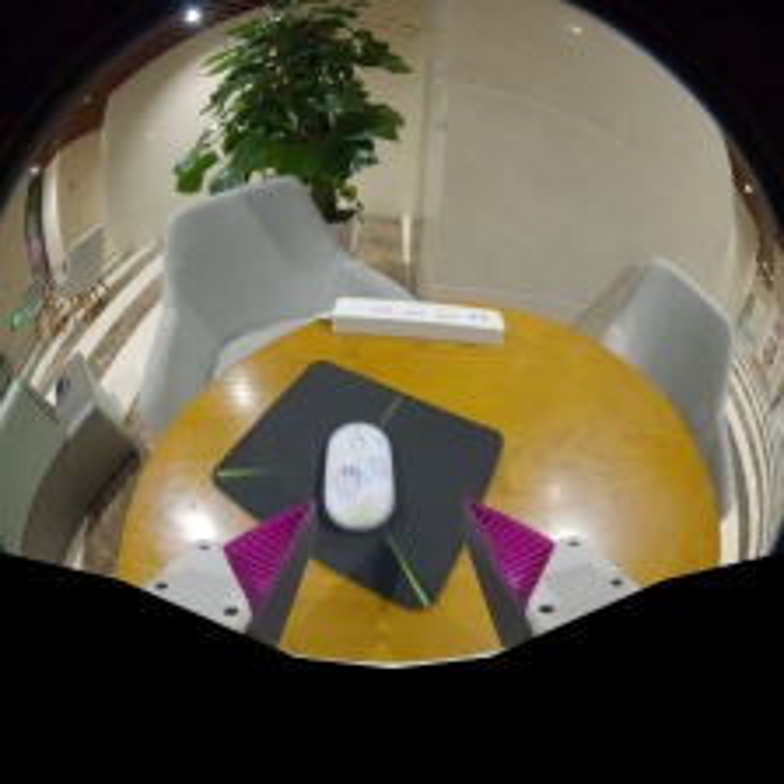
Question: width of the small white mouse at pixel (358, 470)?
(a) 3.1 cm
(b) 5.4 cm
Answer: b

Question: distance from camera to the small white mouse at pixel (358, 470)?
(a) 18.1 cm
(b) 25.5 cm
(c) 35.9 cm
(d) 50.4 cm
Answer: b

